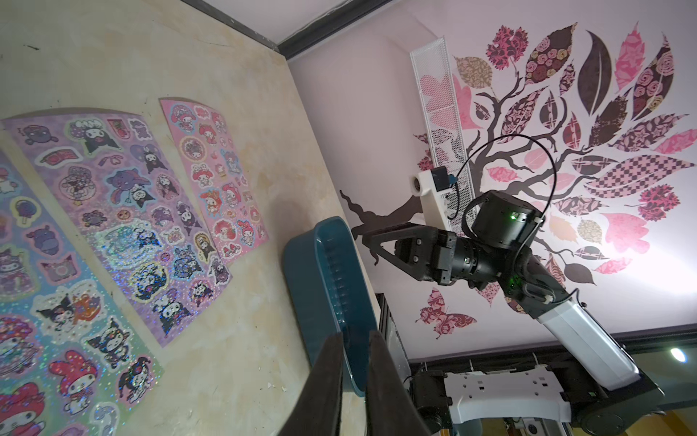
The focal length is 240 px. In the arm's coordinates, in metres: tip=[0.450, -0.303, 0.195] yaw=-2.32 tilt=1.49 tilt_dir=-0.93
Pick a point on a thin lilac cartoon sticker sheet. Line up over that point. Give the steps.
Thin lilac cartoon sticker sheet: pixel (98, 159)
Where the gripper would land: (85, 410)
Error right in the picture ≈ -0.095 m, after correcting for the viewing angle (in raw pixels, the point is right of the landing spot)
Error up in the picture ≈ 0.119 m
Picture right, in the arm's axes = (cos(yaw), sin(yaw)) = (cos(-2.32), sin(-2.32)) = (-0.681, -0.732)
Picture up, in the arm's axes = (-sin(yaw), cos(yaw)) = (0.732, -0.681)
Move = error right × picture right + error up × picture up = -0.095 × (-0.681, -0.732) + 0.119 × (0.732, -0.681) = (0.152, -0.011) m
Goal = tip + move = (0.450, -0.303) + (0.152, -0.011) = (0.602, -0.314) m
Distance to move = √(0.152² + (-0.011)²) = 0.152 m
Lined up before moving (within 0.02 m)? 0.152 ≥ 0.02, so no
